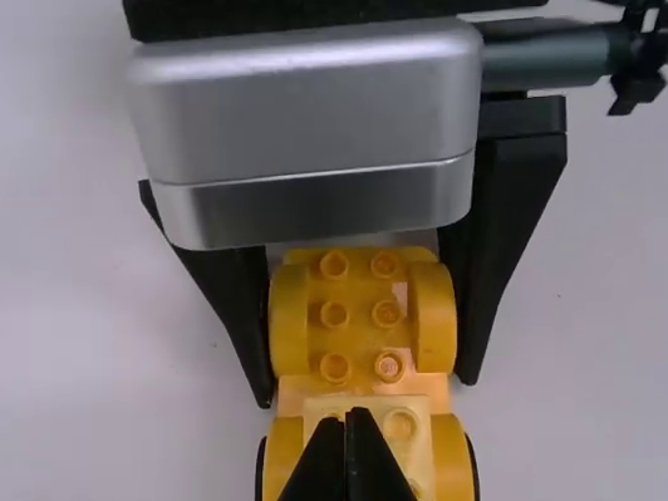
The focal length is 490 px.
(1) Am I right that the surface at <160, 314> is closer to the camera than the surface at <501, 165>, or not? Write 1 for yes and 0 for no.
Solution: 0
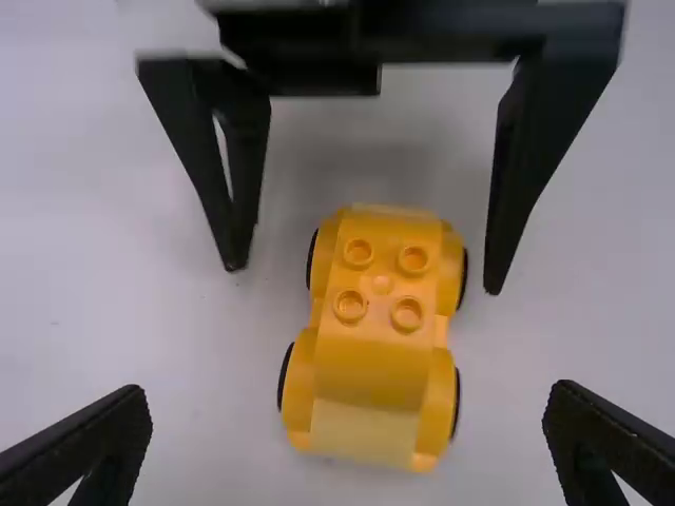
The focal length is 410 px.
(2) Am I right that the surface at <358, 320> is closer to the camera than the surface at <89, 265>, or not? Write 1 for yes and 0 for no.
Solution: 1
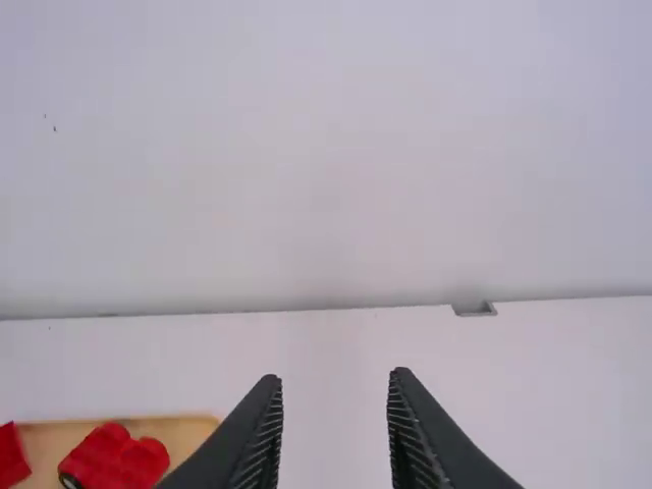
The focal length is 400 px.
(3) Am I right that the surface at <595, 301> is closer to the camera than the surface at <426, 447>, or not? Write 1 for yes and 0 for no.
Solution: 0
